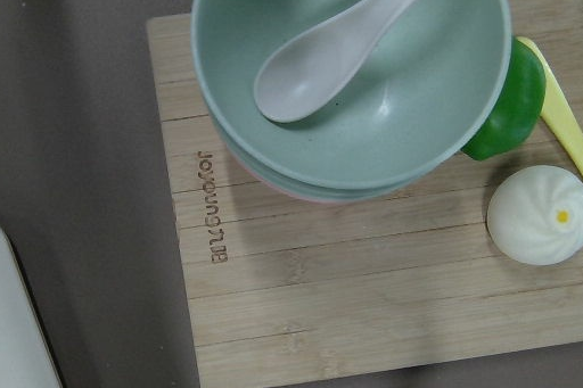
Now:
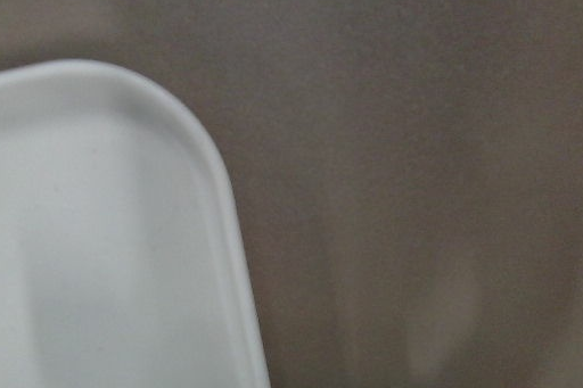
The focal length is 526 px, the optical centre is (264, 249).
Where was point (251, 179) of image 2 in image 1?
[22, 237]
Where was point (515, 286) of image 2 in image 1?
[131, 263]
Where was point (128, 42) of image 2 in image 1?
out of view
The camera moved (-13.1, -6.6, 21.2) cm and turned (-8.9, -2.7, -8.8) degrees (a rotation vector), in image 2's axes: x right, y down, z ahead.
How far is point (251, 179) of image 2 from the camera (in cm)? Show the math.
In image 1: (22, 237)
Lens distortion: small
With the camera's turn undone = (22, 237) rotated by (8.9, 2.7, 8.8) degrees = (58, 120)
Shift in x = 58 - 251 = -193 px
Pixels from centre = 58 - 264 = -206 px
Depth = (focal length * move right - pixels from centre * move ahead) / shift = (526 * (-13.1) - (-206) * 21.2) / (-193) = (-6890.6 - (-4367.2)) / (-193) = -2523.4 / (-193) = 13.1 cm
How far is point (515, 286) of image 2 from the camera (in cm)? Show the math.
In image 1: (131, 263)
Lens distortion: small
With the camera's turn undone = (131, 263) rotated by (8.9, 2.7, 8.8) degrees = (161, 163)
Shift in x = 161 - 515 = -354 px
Pixels from centre = 161 - 264 = -103 px
Depth = (focal length * move right - pixels from centre * move ahead) / shift = (526 * (-13.1) - (-103) * 21.2) / (-354) = (-6890.6 - (-2183.6)) / (-354) = -4707 / (-354) = 13.3 cm
